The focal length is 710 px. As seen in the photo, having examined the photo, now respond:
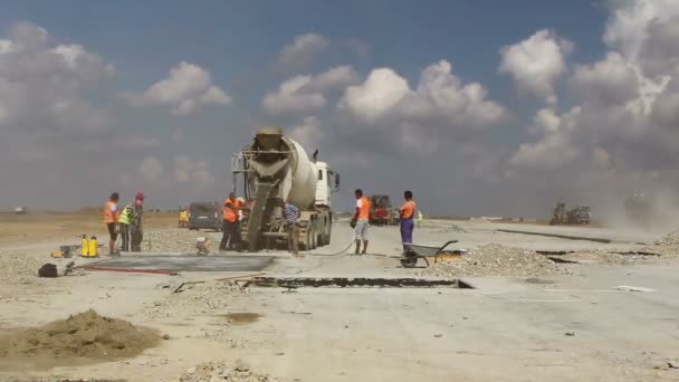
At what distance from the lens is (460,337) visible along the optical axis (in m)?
8.65

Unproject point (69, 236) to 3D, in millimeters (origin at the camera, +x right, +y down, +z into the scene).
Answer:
(-15592, 2615, 40906)

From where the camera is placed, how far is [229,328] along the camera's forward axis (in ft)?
29.6

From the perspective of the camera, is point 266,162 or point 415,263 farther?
point 266,162

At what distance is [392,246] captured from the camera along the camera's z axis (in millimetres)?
29297

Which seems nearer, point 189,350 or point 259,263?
point 189,350

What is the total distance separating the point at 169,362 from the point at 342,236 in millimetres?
32695

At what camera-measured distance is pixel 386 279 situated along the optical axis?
15.3 m

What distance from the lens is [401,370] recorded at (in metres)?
6.79

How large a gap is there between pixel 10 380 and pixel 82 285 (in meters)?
8.10

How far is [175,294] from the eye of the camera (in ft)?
40.4

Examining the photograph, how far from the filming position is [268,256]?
2133 cm

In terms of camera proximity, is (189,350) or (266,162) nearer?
(189,350)

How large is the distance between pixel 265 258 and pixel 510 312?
1076 centimetres

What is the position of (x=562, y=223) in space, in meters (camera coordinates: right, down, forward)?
(25.03, 3.70, 79.50)

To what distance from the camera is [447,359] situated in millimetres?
7348

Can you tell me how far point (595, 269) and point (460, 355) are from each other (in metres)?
12.4

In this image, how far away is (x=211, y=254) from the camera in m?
22.1

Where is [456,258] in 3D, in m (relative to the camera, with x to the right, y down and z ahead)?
(3.15, 1.83, 19.12)

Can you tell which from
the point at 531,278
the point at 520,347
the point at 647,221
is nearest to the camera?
the point at 520,347

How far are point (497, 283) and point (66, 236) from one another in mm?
32105

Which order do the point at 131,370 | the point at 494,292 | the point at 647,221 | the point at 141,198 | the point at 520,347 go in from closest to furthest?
the point at 131,370 < the point at 520,347 < the point at 494,292 < the point at 141,198 < the point at 647,221

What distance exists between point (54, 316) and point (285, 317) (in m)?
3.20
